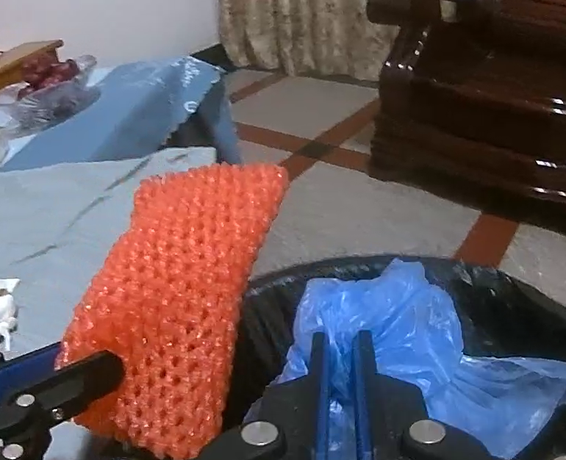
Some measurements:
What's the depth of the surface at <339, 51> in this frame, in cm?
roughly 219.6 centimetres
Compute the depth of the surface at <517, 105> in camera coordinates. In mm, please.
roughly 989 millimetres
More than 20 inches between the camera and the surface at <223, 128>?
yes
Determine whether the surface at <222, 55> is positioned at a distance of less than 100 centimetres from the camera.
no
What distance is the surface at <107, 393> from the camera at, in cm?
roughly 15.4 centimetres
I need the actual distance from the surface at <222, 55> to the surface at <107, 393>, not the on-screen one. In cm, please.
roughly 273.8 centimetres
